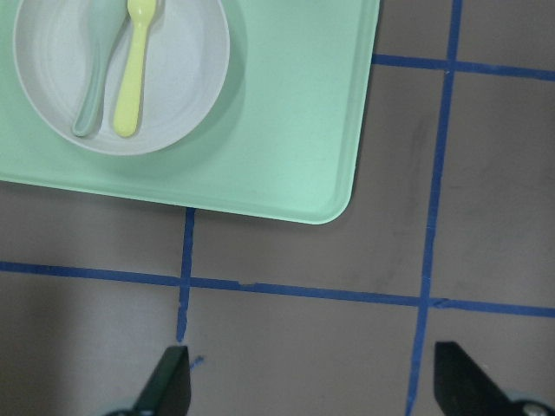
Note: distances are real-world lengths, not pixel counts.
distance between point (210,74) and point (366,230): 0.21 m
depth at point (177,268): 0.40 m
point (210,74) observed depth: 0.38 m
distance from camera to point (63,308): 0.40 m
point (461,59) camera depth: 0.40 m
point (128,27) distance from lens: 0.39 m
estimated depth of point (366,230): 0.40 m
